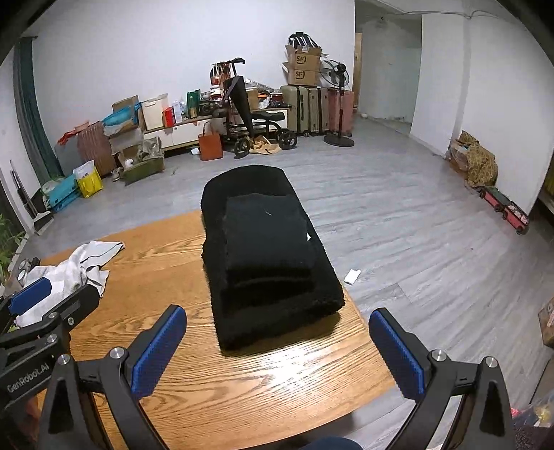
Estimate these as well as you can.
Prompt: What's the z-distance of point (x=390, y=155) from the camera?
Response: 7.7 ft

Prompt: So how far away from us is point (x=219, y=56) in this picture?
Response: 6.8 ft

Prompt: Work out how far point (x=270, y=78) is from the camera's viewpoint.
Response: 8.2 ft

